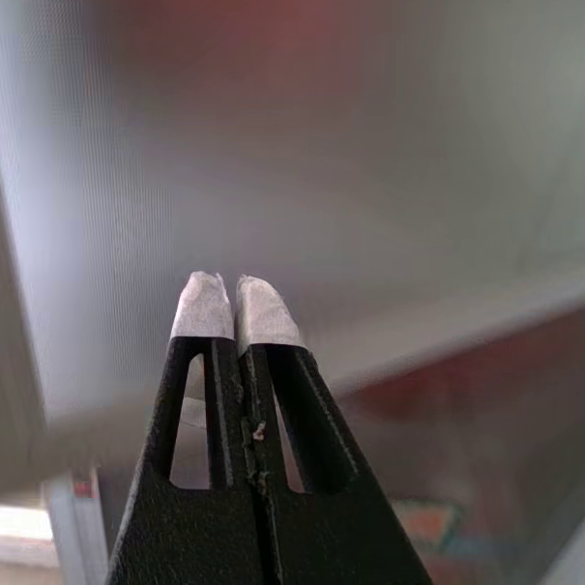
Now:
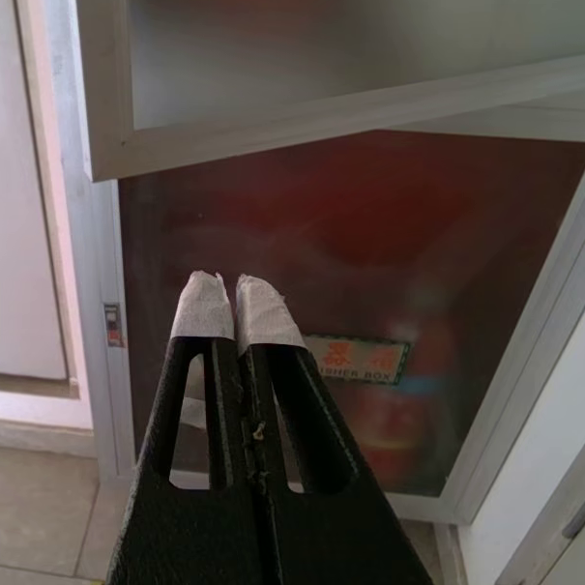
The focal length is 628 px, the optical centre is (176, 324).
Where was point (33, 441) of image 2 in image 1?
[0, 550]
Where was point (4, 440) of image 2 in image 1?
out of view
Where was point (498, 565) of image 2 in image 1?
out of view
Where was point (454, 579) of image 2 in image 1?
out of view
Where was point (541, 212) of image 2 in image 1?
out of view
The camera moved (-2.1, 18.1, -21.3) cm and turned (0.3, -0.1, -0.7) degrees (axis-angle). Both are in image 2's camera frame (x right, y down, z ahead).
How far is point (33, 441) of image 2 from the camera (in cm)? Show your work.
Same point in image 1: (0, 550)
Lens distortion: small
Corrected for the turn = (0, 550) rotated by (-0.3, 0.1, 0.7) degrees = (-2, 551)
Parallax in y = 551 - 441 = 110 px
Pixels from centre = 551 - 324 = 227 px
Depth = (focal length × move down - pixels from centre × move ahead) / parallax = (628 × 18.1 - 227 × (-21.3)) / 110 = (11366.8 - (-4835.1)) / 110 = 16201.9 / 110 = 147.3 cm
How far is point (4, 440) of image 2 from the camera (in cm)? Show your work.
Same point in image 1: out of view, so can't triangulate
Estimated depth ≈ 146.6 cm
